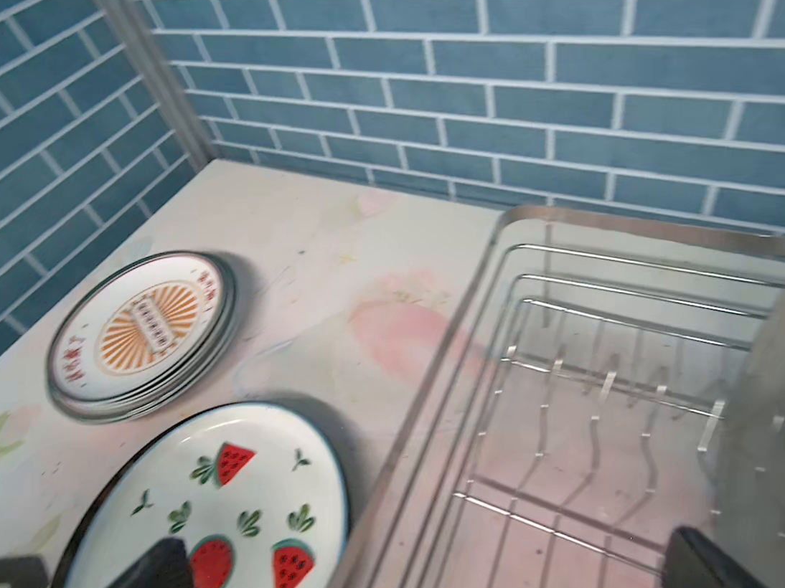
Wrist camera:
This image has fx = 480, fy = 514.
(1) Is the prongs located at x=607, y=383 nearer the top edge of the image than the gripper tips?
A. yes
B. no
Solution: A
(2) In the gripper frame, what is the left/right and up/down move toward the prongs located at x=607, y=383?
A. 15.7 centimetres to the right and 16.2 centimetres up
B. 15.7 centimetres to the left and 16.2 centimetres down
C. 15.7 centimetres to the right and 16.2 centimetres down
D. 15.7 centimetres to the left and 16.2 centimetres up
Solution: C
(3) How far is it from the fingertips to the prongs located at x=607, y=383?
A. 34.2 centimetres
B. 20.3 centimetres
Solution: A
